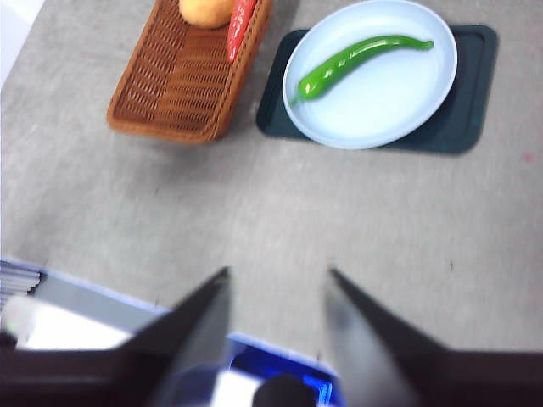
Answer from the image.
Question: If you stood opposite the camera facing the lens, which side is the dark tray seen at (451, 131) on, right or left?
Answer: left

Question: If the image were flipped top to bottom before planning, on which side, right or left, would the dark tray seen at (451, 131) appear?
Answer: right

